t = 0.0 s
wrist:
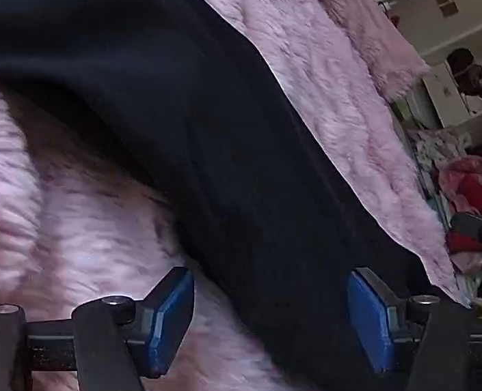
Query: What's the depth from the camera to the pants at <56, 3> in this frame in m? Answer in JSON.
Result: {"result_m": 0.167}
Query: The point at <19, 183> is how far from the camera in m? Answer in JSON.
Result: {"result_m": 0.129}
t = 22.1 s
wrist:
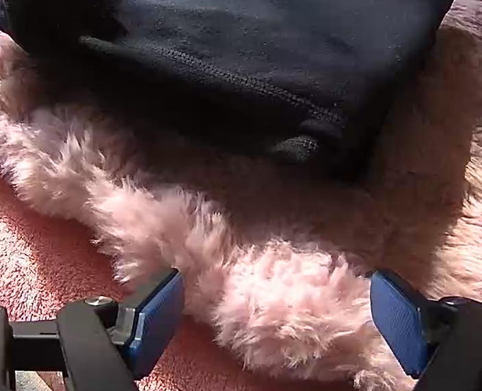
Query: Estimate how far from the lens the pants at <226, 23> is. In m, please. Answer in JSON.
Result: {"result_m": 0.247}
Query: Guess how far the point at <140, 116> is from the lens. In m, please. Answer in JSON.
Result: {"result_m": 0.253}
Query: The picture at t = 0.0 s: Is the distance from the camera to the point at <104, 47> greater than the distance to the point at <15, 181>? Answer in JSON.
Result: {"result": true}
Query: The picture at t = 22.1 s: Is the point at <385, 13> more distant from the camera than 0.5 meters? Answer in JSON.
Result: {"result": false}
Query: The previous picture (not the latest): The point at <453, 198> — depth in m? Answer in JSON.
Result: {"result_m": 2.153}
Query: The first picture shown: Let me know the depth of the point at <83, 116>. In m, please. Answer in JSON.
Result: {"result_m": 0.169}
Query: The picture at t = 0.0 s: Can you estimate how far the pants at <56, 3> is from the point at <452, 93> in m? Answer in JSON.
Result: {"result_m": 2.677}
